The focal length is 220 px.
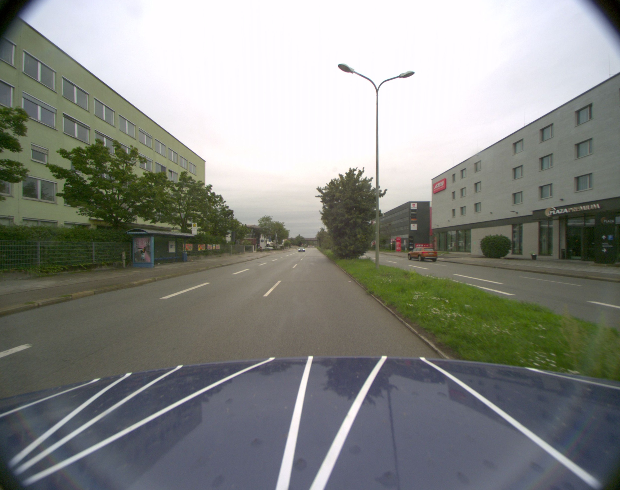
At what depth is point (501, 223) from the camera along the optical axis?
28.8 m

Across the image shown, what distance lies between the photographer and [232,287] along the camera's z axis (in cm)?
913

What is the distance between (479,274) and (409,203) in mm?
44356

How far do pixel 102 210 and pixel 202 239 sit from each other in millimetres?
10036

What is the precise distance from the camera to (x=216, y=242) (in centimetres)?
2919

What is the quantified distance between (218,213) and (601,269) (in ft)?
126

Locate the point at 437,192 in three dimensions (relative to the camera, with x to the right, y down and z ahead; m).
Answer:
(25.48, -11.12, 43.77)

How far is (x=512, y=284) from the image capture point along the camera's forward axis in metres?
9.72

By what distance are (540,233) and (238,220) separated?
4106cm

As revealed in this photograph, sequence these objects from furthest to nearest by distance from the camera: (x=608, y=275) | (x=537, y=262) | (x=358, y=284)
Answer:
(x=537, y=262) → (x=608, y=275) → (x=358, y=284)

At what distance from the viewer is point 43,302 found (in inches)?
268

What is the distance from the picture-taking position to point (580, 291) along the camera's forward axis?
835cm

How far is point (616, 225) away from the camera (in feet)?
58.5

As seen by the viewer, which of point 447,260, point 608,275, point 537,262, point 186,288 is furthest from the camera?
point 447,260

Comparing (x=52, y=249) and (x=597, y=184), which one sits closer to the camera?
(x=52, y=249)

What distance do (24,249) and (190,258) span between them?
1257 cm

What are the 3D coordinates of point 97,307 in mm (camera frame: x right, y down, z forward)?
(-6541, 1824, 6667)

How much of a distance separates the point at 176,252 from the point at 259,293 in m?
15.6

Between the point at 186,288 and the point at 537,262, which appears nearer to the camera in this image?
the point at 186,288

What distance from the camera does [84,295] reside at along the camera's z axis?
7741 millimetres

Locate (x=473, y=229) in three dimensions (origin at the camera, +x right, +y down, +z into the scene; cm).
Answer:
(2528, -277, 3400)

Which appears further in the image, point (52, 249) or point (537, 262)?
point (537, 262)

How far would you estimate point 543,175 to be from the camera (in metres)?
23.5
